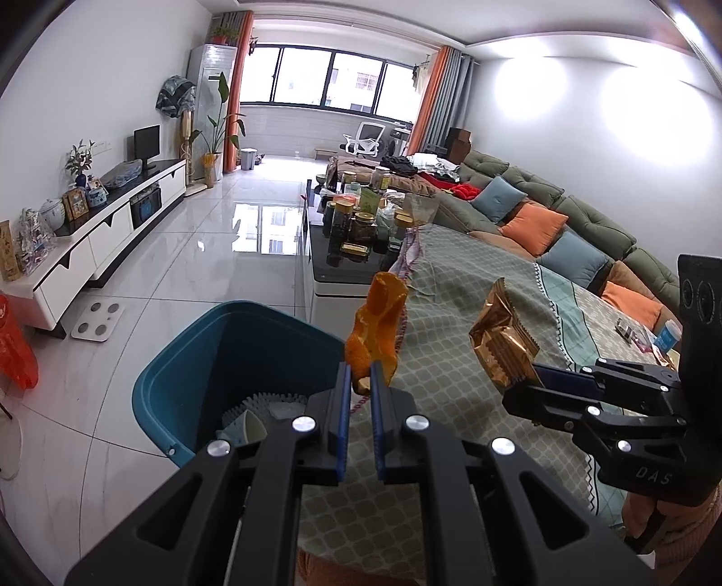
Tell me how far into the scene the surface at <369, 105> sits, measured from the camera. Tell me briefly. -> Close to 4.00 meters.
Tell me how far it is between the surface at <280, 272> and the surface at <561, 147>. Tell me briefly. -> Close to 2.59 meters.
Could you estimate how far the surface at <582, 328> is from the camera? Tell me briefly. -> Estimated at 0.33 meters.
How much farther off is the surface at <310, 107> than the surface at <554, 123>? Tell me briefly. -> By about 2.09 meters.
